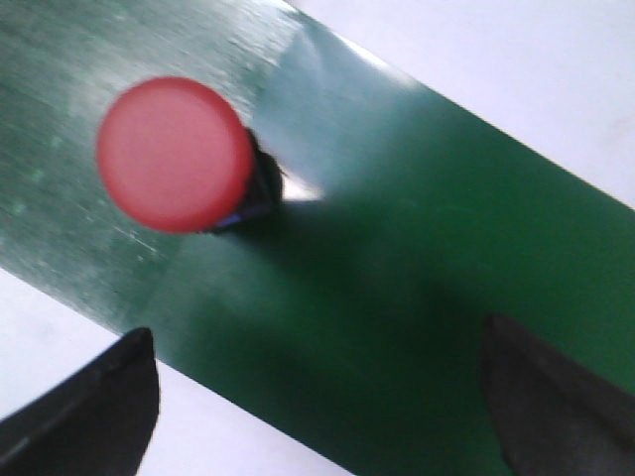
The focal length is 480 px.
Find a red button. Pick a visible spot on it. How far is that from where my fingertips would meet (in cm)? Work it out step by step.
Where the fingertips would meet: pixel (323, 359), depth: about 11.7 cm
Red button: pixel (175, 154), depth: about 9.5 cm
Ahead = object depth - fingertip depth = 9.5 - 11.7 = -2.2 cm
Right of the fingertips: about -2.9 cm
Down from the fingertips: about -4.6 cm
Distance = sqrt(ahead^2 + right^2 + down^2) = sqrt((-2.2)^2 + (-2.9)^2 + (-4.6)^2) = 5.9 cm
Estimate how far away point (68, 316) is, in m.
0.254
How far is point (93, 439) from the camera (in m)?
0.085
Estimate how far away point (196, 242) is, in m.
0.189
